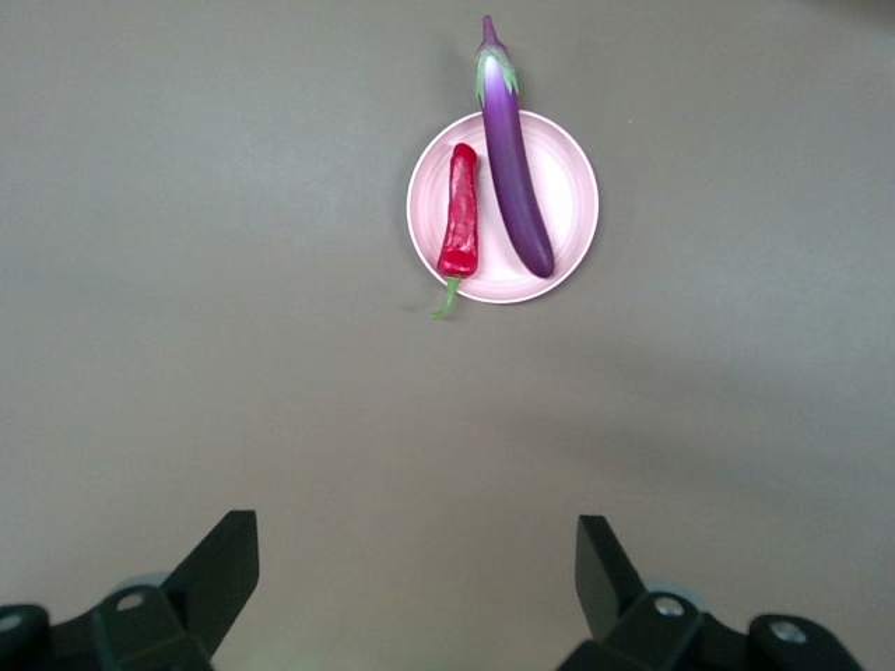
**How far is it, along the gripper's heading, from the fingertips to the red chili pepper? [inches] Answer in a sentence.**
Moving straight along its axis, the tool tip reaches the level of the red chili pepper after 16.0 inches.

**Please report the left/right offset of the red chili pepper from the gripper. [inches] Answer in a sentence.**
Taken left-right from the claw, the red chili pepper is located 0.6 inches right.

